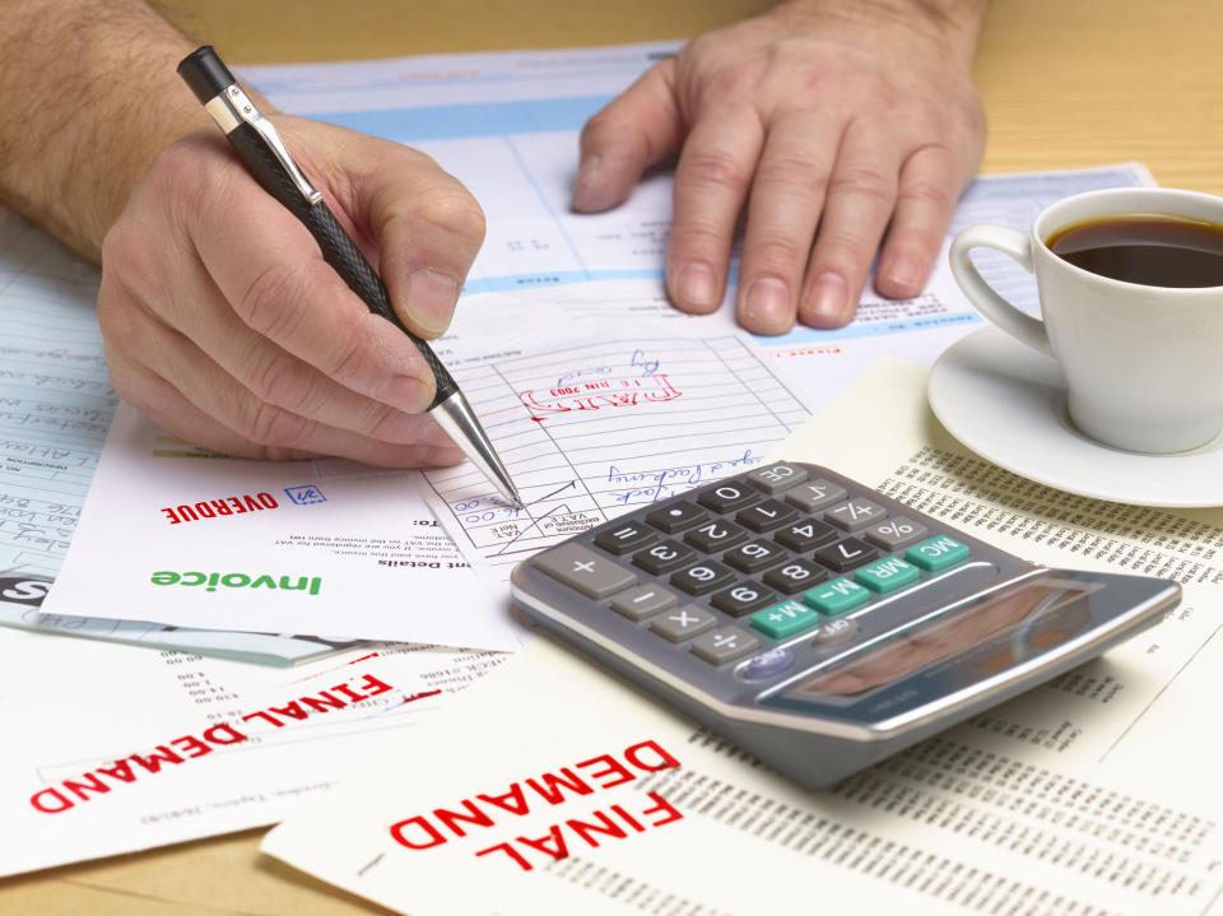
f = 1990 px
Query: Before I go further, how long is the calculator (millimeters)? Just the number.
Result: 135
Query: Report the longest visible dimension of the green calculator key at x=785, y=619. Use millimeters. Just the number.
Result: 14
